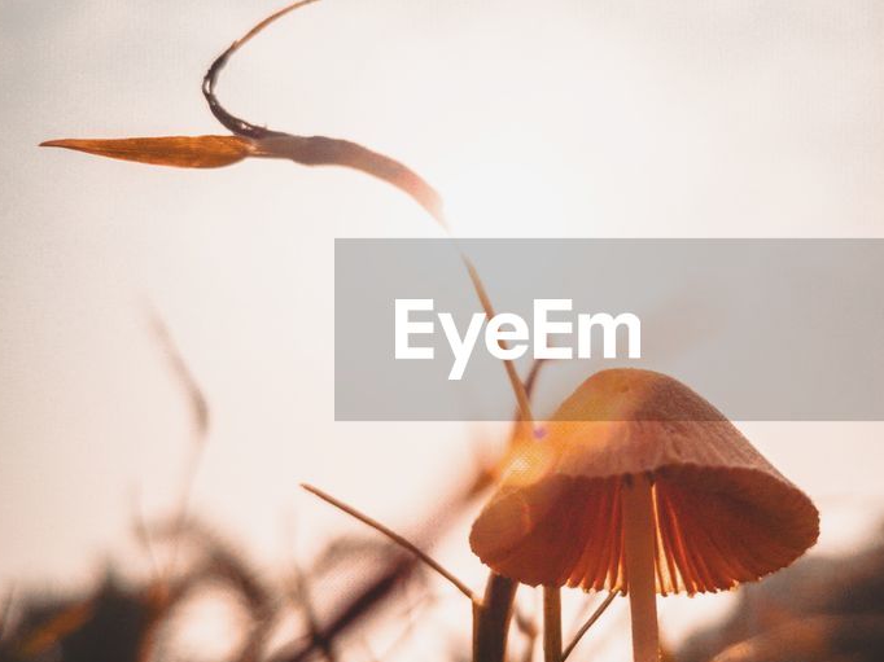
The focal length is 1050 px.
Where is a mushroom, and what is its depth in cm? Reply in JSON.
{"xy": [644, 542], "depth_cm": 8.3}
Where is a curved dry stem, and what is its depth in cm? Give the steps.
Location: (348, 158)
Endpoints: (224, 49), (533, 417)
Size in the image = sqrt((533 - 224)**2 + (417 - 49)**2) = 481 px
Real size ~ 3.3 cm
Distance from the camera = focal length * real size / size in the image = 1050 * 3.3 / 481 = 7.2 cm
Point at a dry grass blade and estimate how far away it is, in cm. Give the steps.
Location: (165, 149)
Endpoints: (42, 144), (255, 152)
Size in the image = sqrt((255 - 42)**2 + (152 - 144)**2) = 213 px
Real size ~ 1.5 cm
Distance from the camera = focal length * real size / size in the image = 1050 * 1.5 / 213 = 7.4 cm
